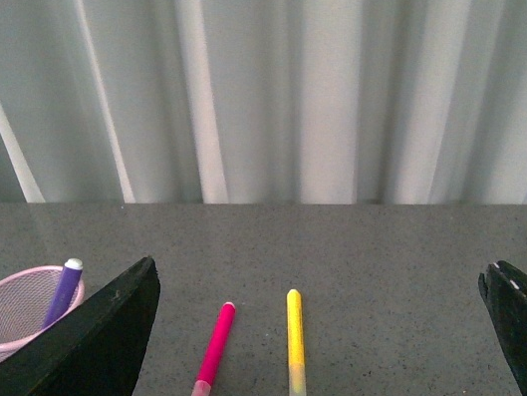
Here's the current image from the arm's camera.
After turning the printed photo 360 degrees, which side of the purple pen at (69, 279) is the yellow marker at (295, 307) on, right or left? -> right
If the robot kept only the right half of the image, would the purple pen at (69, 279) still be visible? -> no
Starting a slow upward pan at the bottom of the picture, which would a viewer see before the other: the yellow marker at (295, 307) or the pink pen at (208, 369)? -> the pink pen
To set a cup at the far right of the pair in the image, next to which object should it go, the yellow marker at (295, 307) or the pink pen at (208, 369)? -> the yellow marker
After a quarter turn clockwise of the image, which of the yellow marker at (295, 307) or the pink pen at (208, 369) lies closer to the left edge? -> the pink pen
